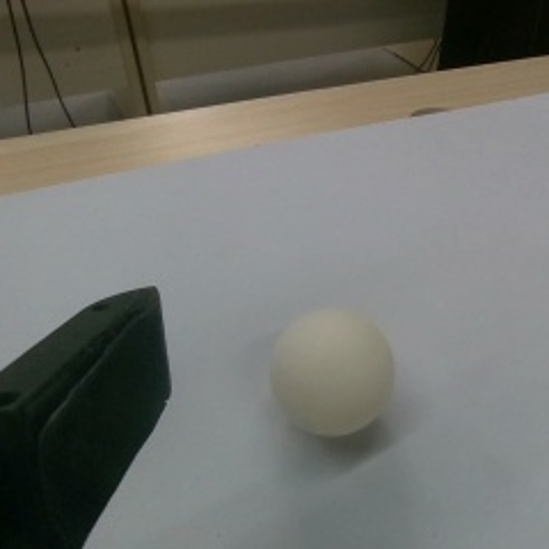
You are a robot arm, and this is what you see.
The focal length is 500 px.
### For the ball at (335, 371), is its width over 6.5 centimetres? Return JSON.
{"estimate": false}

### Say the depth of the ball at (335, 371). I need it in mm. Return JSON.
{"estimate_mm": 145}

